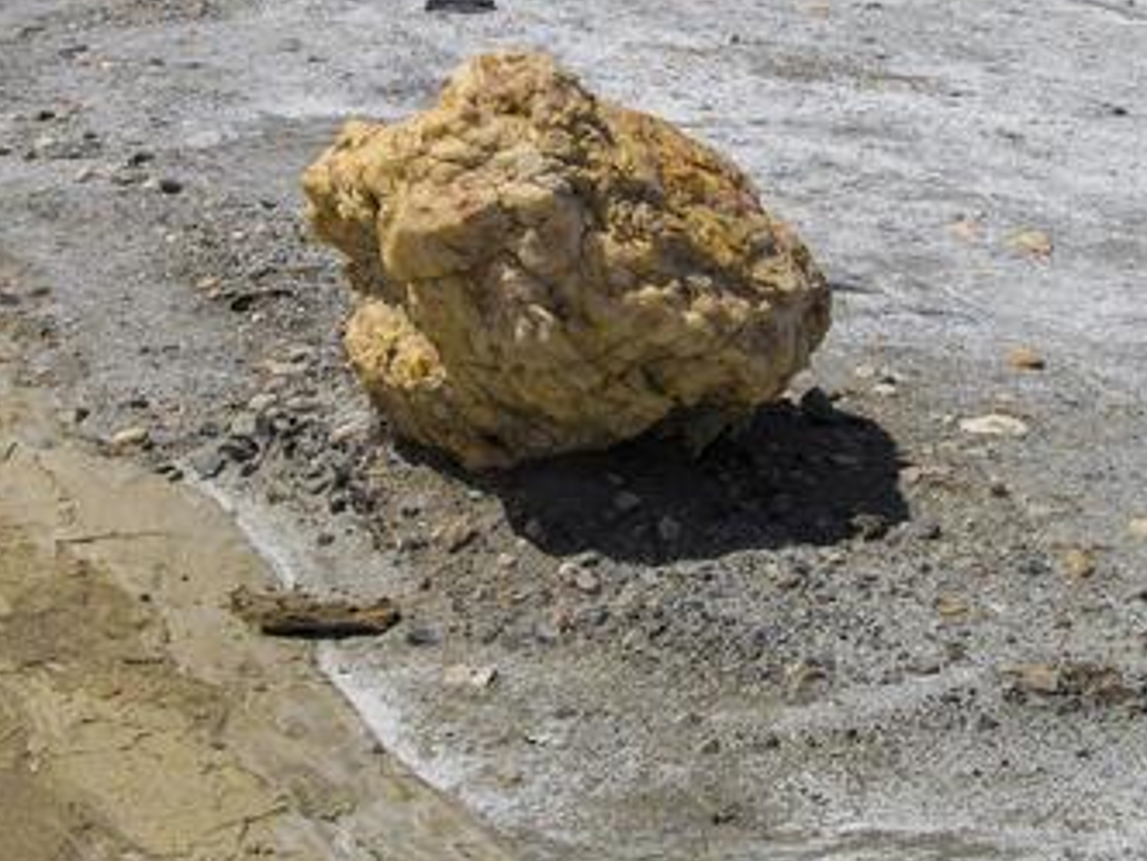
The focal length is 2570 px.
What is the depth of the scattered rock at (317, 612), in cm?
525.8
